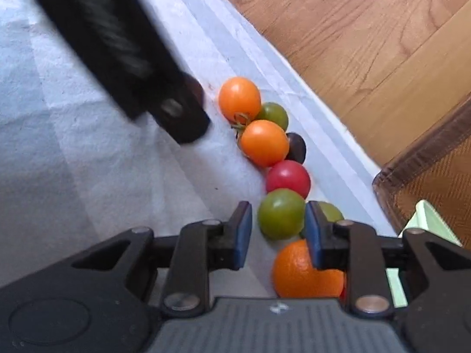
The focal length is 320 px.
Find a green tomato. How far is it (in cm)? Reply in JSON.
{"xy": [280, 211], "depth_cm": 15.4}
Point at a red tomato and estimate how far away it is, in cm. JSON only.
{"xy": [287, 174], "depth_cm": 19.5}
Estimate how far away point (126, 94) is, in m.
0.067
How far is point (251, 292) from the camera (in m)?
0.141
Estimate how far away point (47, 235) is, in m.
0.090
